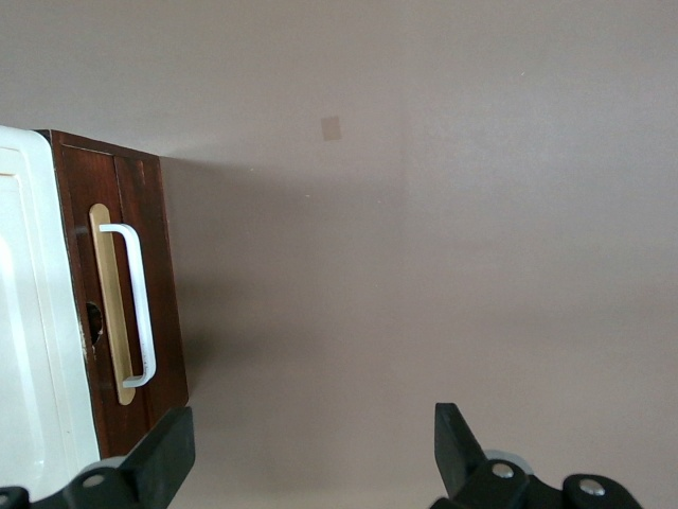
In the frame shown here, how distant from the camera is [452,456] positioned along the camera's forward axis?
12.3 centimetres

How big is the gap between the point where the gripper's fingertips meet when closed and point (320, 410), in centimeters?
47.0

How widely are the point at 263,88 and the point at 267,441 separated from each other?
1.635 feet

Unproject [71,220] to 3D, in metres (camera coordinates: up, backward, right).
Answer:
(0.036, -0.361, -0.240)

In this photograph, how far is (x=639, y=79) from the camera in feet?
1.729

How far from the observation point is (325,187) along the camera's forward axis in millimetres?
549

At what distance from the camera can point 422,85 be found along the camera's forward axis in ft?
1.732

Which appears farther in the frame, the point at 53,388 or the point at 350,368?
the point at 350,368

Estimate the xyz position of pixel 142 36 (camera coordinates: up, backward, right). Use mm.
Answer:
(283, -517, -253)

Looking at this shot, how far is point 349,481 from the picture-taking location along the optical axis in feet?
2.040

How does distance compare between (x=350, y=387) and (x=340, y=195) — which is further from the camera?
(x=350, y=387)

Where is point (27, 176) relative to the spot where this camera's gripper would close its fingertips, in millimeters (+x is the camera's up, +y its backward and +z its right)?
(118, -156, -234)

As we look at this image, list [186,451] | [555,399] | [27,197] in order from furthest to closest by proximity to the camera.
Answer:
[555,399]
[27,197]
[186,451]

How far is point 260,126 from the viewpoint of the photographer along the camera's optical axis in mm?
536

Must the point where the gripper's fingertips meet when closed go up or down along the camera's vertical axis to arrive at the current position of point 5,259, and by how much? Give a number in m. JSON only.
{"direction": "up", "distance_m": 0.053}

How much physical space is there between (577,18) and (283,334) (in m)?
0.563

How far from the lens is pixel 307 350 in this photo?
587 mm

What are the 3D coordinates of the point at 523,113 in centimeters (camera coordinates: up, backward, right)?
(19.1, -53.4, 23.8)

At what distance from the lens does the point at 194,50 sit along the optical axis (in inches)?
20.48

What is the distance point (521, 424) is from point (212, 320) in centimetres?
47.8

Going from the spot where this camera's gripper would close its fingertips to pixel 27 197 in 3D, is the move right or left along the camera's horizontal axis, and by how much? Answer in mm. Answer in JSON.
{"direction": "left", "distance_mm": 233}

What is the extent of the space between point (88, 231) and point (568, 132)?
0.576 metres

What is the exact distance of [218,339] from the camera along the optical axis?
1.915 ft

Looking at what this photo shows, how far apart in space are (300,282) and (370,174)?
0.574 feet

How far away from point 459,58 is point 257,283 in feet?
1.301

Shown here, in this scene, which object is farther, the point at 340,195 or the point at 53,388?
the point at 340,195

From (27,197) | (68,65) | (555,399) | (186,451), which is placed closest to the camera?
(186,451)
